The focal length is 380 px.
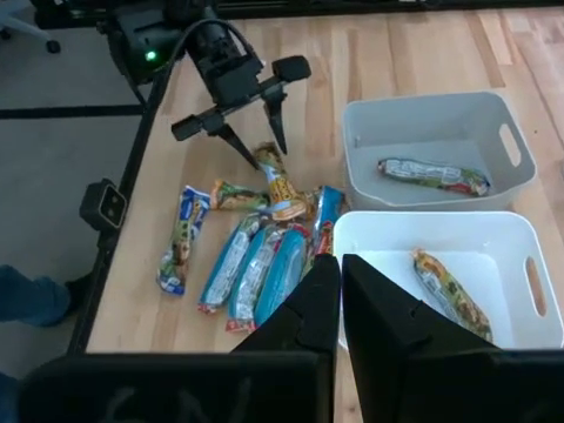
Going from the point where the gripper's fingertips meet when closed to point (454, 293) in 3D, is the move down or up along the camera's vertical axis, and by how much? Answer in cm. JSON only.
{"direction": "down", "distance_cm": 6.5}

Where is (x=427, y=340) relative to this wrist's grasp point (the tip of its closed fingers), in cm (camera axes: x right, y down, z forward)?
(0.4, 0.3, -4.9)

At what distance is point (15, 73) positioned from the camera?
6.722 ft

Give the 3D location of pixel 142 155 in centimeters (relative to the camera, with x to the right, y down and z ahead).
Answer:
(-19.6, -7.9, 55.9)

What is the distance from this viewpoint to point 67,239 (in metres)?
1.49

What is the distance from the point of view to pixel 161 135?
576 mm

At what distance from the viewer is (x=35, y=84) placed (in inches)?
78.31

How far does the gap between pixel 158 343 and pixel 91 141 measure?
1.56 m

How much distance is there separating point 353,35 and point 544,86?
316 mm

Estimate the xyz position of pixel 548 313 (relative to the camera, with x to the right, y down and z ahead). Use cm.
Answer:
(23.6, 9.0, 32.0)

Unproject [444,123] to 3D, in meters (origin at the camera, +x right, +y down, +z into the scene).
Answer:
(0.207, -0.111, 0.472)

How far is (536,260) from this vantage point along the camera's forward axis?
13.47 inches

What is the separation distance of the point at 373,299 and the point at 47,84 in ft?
7.66

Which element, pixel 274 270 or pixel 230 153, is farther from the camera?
pixel 230 153

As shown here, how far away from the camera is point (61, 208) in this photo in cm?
157.3

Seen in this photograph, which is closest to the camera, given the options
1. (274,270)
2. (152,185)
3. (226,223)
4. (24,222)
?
(274,270)

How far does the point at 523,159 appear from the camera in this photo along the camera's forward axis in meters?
0.39

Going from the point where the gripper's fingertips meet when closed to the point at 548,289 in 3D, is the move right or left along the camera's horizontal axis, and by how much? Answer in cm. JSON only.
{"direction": "right", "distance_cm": 21.8}

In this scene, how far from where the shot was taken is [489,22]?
2.084 feet

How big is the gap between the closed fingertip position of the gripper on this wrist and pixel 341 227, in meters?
0.28

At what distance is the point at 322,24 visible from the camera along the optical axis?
26.66 inches

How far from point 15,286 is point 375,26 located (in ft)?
3.80

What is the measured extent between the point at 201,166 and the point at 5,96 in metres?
1.95

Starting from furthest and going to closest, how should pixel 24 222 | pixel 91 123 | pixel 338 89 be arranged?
pixel 91 123
pixel 24 222
pixel 338 89

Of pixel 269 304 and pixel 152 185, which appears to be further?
pixel 152 185

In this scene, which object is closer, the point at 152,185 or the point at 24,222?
the point at 152,185

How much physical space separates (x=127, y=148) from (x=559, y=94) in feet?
5.20
